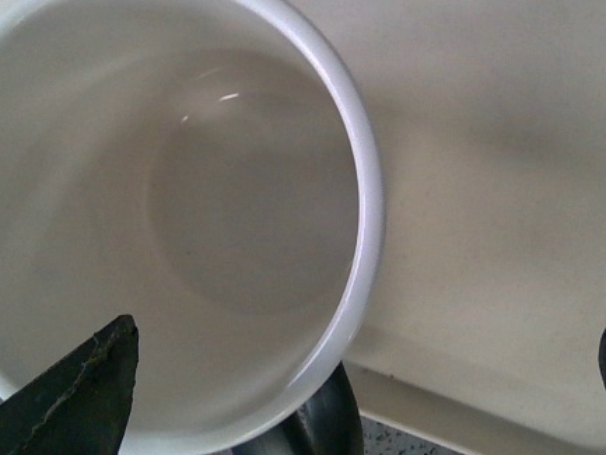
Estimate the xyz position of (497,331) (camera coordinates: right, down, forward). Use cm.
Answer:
(6.1, 3.2, 17.3)

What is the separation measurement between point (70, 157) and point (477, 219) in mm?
120

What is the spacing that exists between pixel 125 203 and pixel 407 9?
11.0 cm

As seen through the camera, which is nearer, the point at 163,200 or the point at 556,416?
the point at 556,416

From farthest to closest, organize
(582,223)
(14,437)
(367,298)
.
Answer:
(582,223) → (367,298) → (14,437)

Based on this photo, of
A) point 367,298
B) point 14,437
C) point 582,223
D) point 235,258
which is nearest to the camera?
point 14,437

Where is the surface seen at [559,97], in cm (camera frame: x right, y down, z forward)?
(8.0, -4.0, 16.8)

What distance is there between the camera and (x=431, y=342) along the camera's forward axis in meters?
0.177

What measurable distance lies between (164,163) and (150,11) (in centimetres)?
8.1

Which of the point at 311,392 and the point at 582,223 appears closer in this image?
the point at 311,392

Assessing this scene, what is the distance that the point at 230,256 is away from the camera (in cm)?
18.8

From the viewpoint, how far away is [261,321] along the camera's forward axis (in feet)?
0.607

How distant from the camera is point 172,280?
0.189 m

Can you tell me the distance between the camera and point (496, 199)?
173mm

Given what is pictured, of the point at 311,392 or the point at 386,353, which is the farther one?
the point at 386,353

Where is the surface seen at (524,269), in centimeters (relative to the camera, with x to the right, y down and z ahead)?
(6.9, 1.3, 17.1)

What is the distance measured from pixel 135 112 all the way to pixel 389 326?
4.05 inches

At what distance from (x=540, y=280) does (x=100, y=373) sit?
135 millimetres

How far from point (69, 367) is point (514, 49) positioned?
0.504 feet

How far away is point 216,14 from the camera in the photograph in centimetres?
11.4

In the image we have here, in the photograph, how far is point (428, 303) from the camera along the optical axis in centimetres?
17.7

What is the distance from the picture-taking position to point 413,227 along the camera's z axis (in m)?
0.178

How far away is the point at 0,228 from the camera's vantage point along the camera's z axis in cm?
12.7
